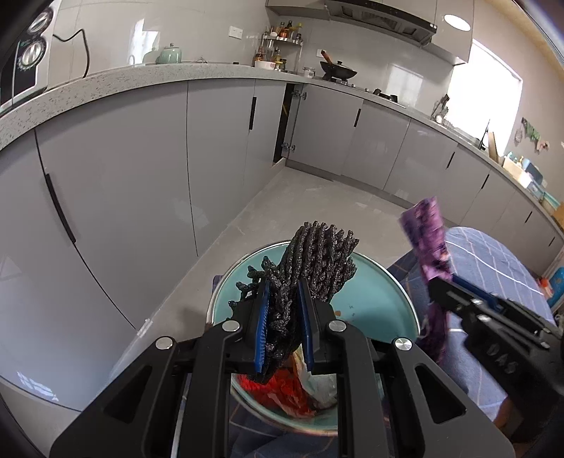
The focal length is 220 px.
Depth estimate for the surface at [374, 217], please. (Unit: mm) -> ~1499 millimeters
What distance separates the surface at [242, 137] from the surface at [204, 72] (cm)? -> ~42.9 centimeters
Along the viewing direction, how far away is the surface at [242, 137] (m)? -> ~0.850 meters
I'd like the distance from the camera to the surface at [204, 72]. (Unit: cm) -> ~42.3 centimeters
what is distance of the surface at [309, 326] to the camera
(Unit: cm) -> ~8.0 centimeters
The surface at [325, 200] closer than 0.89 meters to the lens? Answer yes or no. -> no
